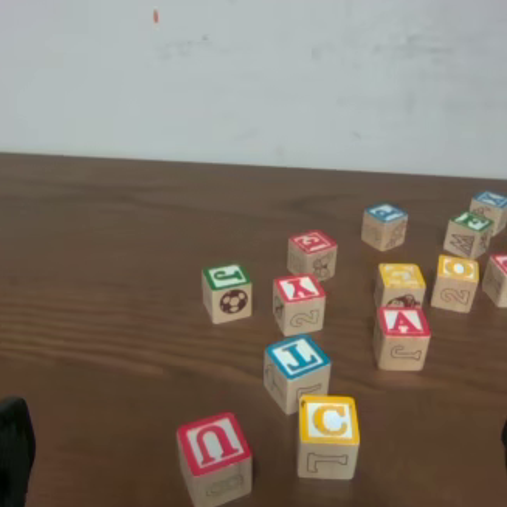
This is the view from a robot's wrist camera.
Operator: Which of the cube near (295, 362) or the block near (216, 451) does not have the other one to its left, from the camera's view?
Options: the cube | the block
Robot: the block
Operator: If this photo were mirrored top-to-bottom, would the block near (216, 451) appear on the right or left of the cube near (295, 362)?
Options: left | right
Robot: left
